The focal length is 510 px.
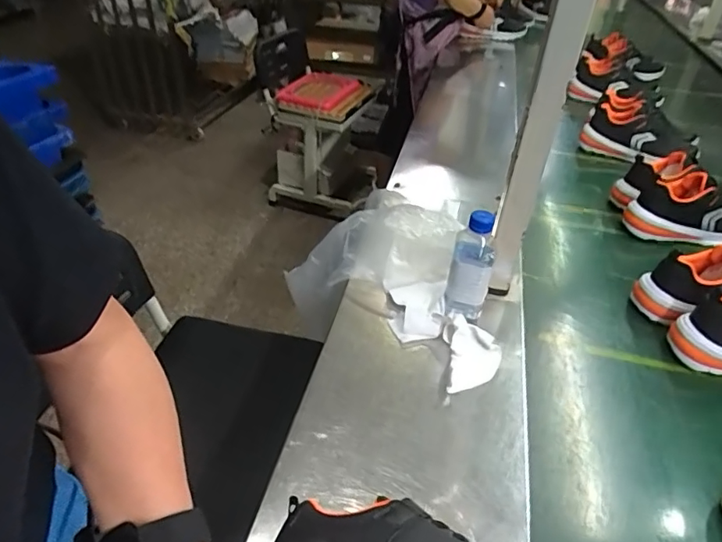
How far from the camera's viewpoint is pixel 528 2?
2276 millimetres

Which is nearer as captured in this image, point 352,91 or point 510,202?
point 510,202

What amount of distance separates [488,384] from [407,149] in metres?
0.706

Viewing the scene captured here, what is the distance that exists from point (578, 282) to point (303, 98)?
1363mm

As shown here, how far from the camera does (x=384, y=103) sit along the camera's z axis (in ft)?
8.279

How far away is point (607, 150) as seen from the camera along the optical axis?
1.205 metres

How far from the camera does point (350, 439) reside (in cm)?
58.2

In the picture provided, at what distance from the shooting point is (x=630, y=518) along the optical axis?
1.838ft

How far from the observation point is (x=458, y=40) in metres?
1.849

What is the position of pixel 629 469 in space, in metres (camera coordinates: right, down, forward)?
(0.316, 0.234, 0.603)

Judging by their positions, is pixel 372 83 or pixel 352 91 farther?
pixel 372 83

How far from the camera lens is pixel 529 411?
66.1 centimetres

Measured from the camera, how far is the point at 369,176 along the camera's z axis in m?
2.291

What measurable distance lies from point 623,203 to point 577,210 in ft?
0.275

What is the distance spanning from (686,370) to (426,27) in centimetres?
133.4

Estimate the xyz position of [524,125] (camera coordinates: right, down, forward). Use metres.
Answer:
(0.206, -0.184, 0.647)

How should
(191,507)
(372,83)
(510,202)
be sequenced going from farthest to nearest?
(372,83) > (510,202) > (191,507)

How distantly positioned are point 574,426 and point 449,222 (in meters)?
0.343

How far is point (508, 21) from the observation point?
1.863 m

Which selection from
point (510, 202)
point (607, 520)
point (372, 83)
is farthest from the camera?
point (372, 83)

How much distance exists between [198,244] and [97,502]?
187.0 centimetres

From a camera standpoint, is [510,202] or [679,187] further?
[679,187]

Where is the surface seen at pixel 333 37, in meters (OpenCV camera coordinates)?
(-0.123, -1.046, 2.302)
